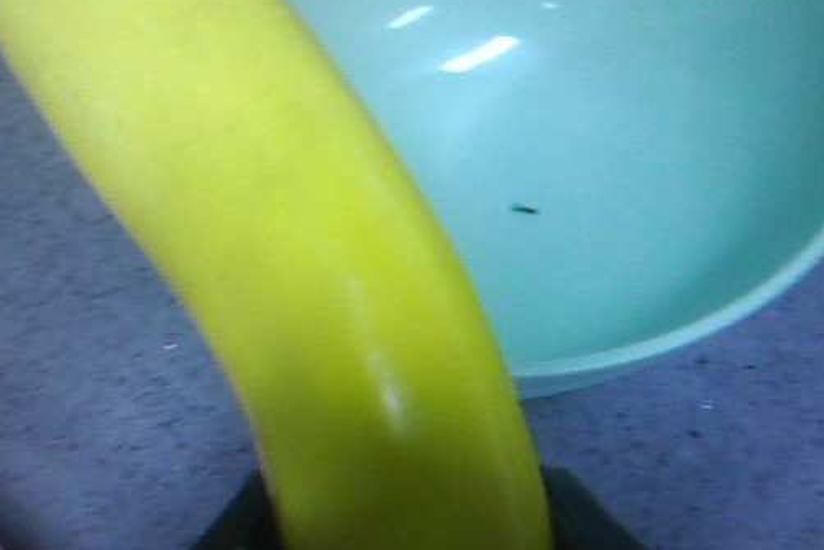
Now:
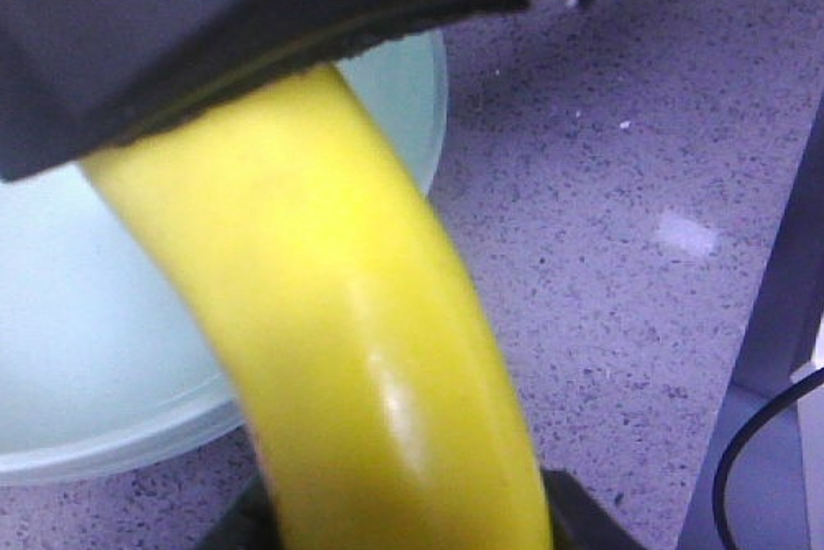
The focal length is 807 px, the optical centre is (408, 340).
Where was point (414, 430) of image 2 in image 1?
moved
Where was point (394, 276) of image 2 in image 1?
moved
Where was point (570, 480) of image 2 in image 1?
on the gripper
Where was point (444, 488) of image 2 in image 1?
moved
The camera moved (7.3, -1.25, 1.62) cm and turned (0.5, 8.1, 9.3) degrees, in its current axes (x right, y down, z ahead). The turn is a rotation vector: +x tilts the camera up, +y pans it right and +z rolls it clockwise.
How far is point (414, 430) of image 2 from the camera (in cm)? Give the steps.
In image 1: it moved, so can't triangulate
Estimated depth ≈ 9.0 cm
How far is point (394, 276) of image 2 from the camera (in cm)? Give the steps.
In image 1: it moved, so can't triangulate
Estimated depth ≈ 9.2 cm
